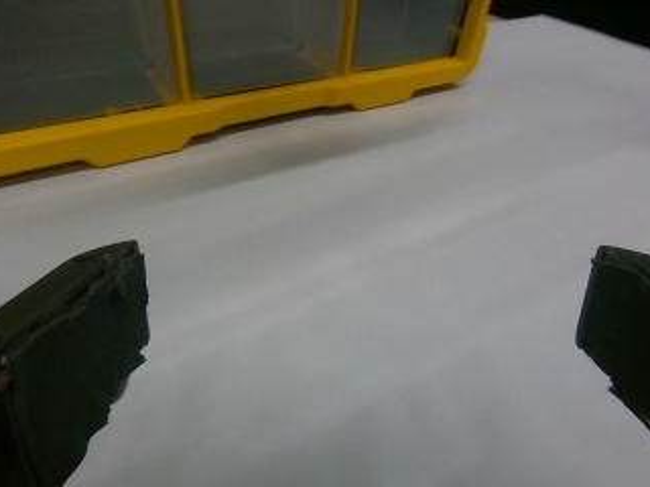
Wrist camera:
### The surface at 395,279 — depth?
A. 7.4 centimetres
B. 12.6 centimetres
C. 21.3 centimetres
C

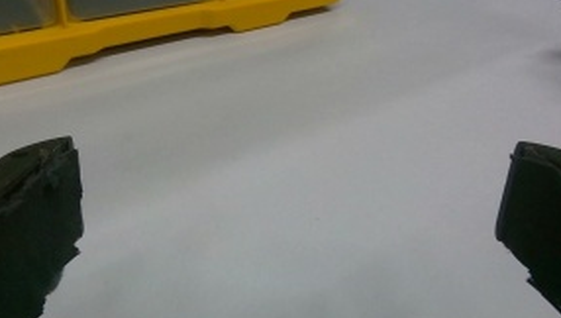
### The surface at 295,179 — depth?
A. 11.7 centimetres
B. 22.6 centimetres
B

